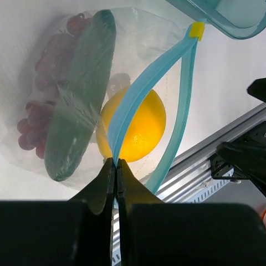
The photo places the light blue zipper near x=153, y=77 at a depth of 0.143 metres.
The range from the camera to pixel x=224, y=100 is 0.464 metres.
The camera depth at the red grapes near x=37, y=111 is 0.277 metres.
Between pixel x=174, y=32 and pixel x=192, y=166, the one closer to the camera is pixel x=174, y=32.
The distance from pixel x=212, y=106 to the light blue zipper near x=153, y=77 is 0.343 metres.
Between pixel x=122, y=189 and pixel x=212, y=106, the one lying at greater depth is pixel x=212, y=106.
Pixel x=66, y=30 lies at roughly 0.269 metres from the camera.
Pixel x=79, y=26 lies at roughly 0.273 metres from the camera.
